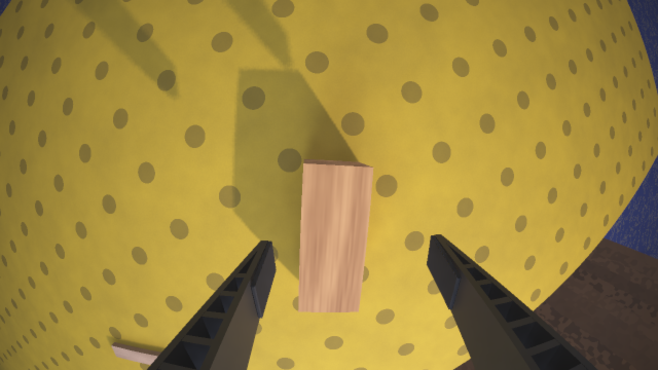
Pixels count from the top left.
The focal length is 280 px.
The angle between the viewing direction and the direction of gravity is 10 degrees.
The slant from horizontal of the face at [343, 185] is 0 degrees.
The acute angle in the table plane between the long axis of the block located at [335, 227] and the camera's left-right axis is 87 degrees.
